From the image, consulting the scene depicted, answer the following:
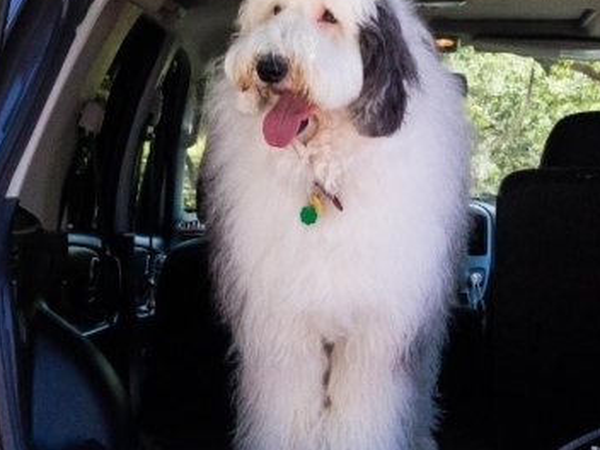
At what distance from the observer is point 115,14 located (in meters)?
4.06

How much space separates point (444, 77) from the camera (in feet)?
12.1

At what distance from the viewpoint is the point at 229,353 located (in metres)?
3.85

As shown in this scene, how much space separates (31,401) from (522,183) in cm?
147

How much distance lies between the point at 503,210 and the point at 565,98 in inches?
63.1

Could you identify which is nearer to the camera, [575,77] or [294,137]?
[294,137]

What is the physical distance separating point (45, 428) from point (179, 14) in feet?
6.50

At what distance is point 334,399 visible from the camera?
3.55 meters

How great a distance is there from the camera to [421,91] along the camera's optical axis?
3.50 metres

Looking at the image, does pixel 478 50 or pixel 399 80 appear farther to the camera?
pixel 478 50

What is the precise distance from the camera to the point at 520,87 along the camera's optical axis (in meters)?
5.17

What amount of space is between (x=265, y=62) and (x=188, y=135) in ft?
7.35

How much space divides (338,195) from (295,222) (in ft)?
0.41

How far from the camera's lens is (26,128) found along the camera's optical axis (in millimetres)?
3003

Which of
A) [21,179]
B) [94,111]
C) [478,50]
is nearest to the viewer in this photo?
[21,179]

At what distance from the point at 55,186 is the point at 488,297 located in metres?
1.65

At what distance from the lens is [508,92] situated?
16.8 ft

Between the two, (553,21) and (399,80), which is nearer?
(399,80)

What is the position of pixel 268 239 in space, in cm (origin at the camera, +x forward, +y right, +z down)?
(339, -8, 4)

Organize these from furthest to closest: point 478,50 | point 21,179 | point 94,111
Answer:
point 478,50 > point 94,111 > point 21,179

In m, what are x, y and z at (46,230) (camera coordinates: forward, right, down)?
(3.75, -0.68, 0.01)

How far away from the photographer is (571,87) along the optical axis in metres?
5.26

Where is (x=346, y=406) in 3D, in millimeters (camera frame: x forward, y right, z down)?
(3535, 123, 472)
